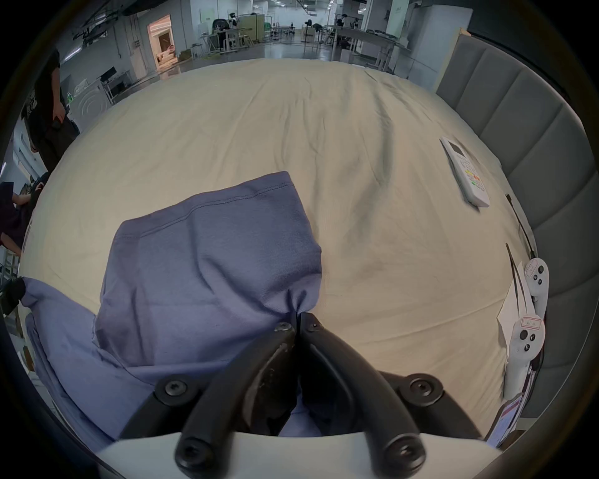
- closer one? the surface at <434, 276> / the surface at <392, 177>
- The surface at <434, 276>
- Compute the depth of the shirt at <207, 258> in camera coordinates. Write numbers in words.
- Twelve centimetres
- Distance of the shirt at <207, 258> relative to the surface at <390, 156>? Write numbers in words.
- Twenty-one centimetres
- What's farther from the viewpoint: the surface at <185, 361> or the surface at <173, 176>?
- The surface at <173, 176>
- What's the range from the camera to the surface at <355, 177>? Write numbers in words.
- Fifteen centimetres
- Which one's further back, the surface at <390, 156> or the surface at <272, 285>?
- The surface at <390, 156>
